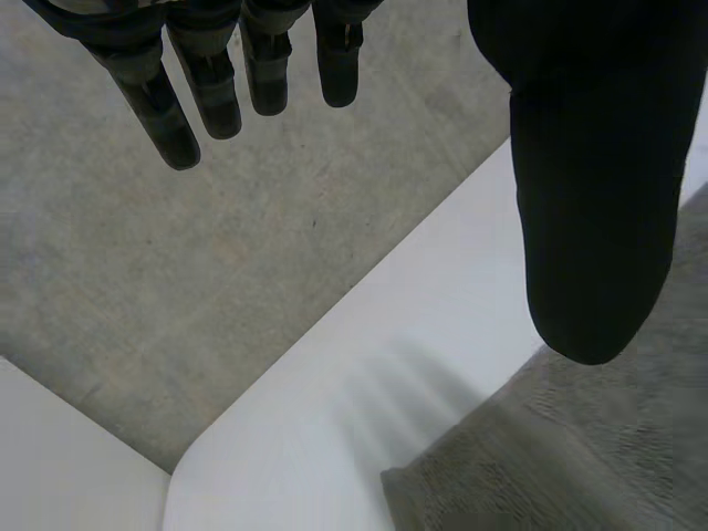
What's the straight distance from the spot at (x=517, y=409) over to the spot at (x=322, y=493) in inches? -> 6.3 inches
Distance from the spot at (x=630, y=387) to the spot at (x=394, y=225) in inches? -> 15.7 inches
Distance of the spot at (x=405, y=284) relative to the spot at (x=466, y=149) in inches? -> 9.6 inches
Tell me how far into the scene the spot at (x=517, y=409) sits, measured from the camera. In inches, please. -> 10.4 inches
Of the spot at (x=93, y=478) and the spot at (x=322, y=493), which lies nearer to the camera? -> the spot at (x=322, y=493)
